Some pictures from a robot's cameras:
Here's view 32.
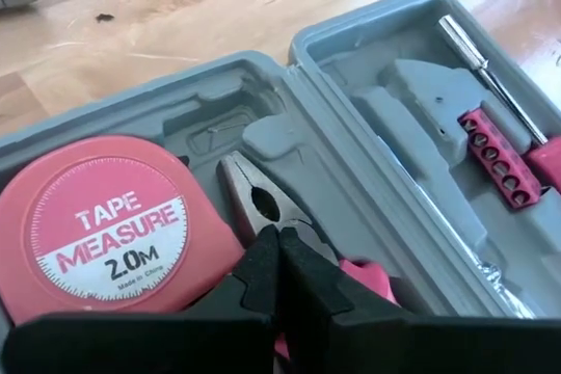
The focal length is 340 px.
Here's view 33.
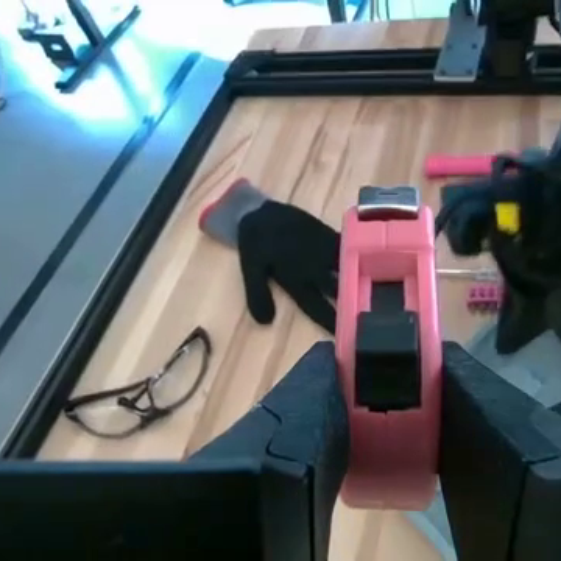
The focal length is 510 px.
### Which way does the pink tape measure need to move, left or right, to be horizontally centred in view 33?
left

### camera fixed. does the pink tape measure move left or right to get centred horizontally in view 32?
right

